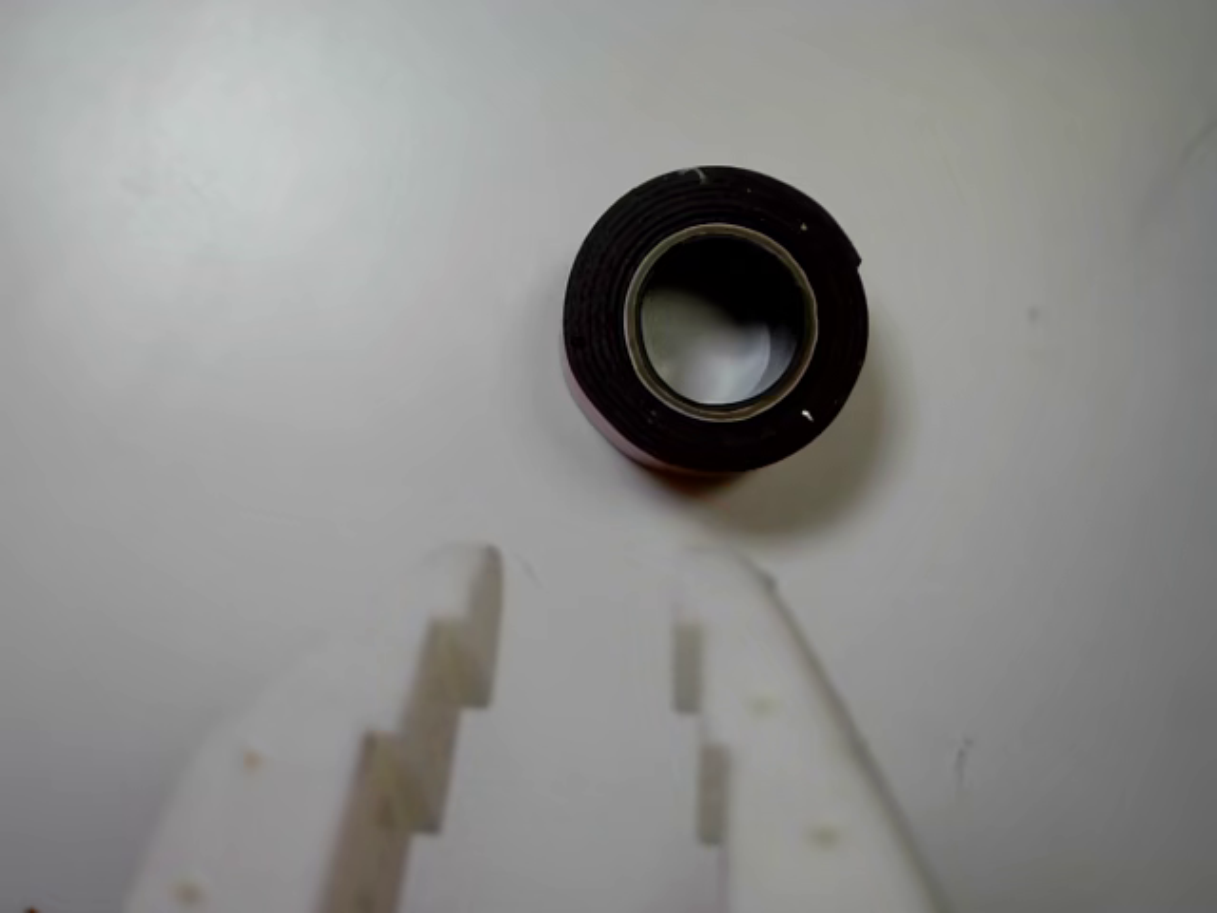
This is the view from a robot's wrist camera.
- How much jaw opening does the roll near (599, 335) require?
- 101 mm
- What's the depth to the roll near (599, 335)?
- 152 mm
